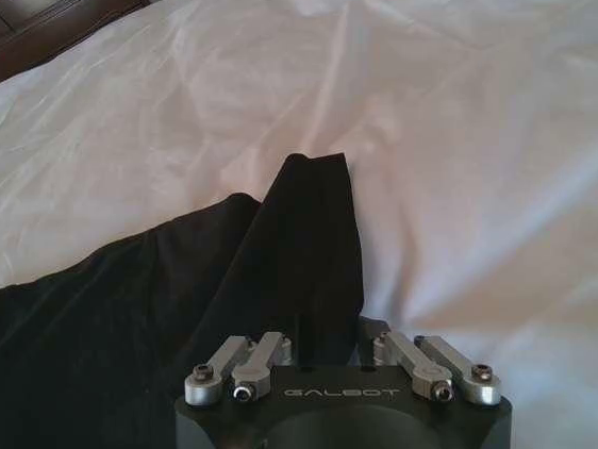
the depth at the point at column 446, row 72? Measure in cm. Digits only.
32.9
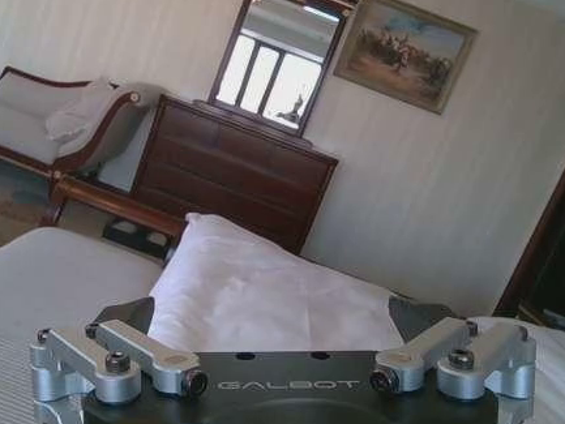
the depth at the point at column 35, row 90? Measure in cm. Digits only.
336.5
